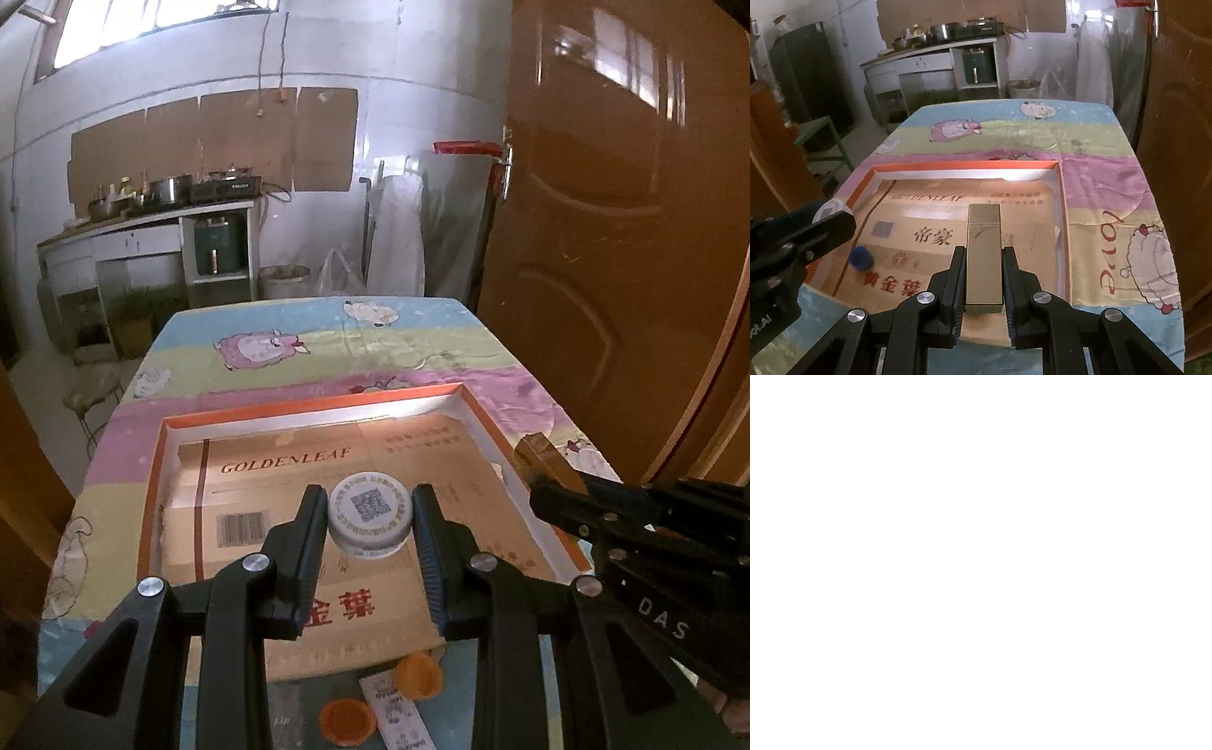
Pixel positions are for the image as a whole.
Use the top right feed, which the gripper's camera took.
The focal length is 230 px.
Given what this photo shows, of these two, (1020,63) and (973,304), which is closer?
(973,304)

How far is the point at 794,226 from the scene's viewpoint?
0.374 feet

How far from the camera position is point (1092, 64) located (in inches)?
42.37

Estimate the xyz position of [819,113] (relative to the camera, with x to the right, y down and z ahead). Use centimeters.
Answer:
(-183.7, -85.0, 206.2)

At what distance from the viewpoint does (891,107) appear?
77.17 inches

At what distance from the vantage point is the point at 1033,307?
2.89 inches

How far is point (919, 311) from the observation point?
0.231ft

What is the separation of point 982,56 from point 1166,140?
4.498 ft

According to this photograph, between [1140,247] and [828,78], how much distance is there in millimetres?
3029

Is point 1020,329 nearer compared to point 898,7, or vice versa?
point 1020,329

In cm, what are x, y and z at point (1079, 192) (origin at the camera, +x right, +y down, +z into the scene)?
(13.3, 0.6, 29.4)

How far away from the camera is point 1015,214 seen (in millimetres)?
277

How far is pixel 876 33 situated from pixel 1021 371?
8.984 ft

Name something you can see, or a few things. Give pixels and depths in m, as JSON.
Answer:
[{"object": "long gold rectangular box", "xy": [984, 255], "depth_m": 0.109}, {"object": "kitchen counter", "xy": [930, 54], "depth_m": 1.483}, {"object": "small blue cap", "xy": [860, 258], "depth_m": 0.240}]

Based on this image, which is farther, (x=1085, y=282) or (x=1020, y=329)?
(x=1085, y=282)

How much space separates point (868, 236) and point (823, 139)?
8.133 ft

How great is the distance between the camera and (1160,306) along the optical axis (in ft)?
0.512

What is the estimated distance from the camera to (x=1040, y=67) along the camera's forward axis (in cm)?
178.4
